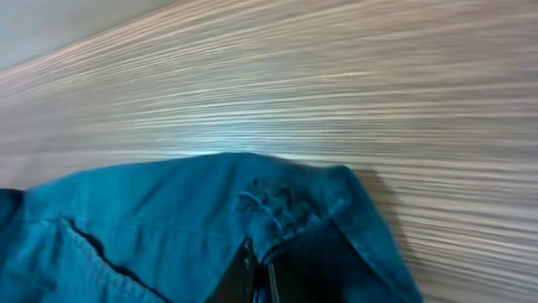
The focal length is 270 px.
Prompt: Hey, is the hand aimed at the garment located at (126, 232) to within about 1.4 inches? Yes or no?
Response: no

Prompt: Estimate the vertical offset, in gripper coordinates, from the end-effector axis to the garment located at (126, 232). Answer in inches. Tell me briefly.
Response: Move 1.2 inches down.

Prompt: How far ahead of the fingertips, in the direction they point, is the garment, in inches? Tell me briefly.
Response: 1.7 inches.

